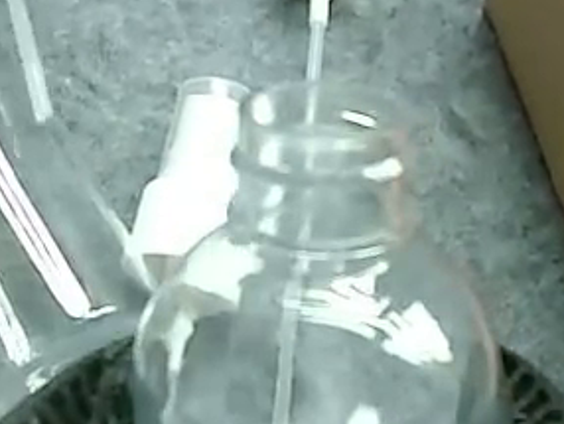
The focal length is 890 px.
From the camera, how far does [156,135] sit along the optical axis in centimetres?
19.8

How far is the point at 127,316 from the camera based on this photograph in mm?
182

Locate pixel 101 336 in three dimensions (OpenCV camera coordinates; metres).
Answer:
(-0.036, 0.025, 0.179)

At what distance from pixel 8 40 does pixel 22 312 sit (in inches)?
2.55

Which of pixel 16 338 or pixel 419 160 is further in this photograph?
pixel 419 160

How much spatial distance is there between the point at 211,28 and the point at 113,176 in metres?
0.045

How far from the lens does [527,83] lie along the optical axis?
0.209 meters

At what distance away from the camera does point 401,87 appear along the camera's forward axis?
213 millimetres

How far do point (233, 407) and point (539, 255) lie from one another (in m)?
0.113

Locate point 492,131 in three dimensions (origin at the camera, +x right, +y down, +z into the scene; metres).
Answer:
(0.050, -0.019, 0.213)

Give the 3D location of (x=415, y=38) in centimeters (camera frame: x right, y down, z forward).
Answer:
(3.3, -4.3, 22.0)

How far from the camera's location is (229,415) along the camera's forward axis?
0.358 ft

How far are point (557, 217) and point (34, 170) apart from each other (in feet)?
0.387

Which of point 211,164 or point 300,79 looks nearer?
point 211,164

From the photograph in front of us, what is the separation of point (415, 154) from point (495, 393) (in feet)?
0.338

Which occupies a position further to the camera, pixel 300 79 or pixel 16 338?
pixel 300 79

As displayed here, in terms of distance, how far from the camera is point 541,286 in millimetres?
199

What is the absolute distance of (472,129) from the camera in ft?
0.695

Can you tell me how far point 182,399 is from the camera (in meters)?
0.112

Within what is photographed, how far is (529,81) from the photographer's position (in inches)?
8.19

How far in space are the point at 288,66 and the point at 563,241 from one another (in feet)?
0.246
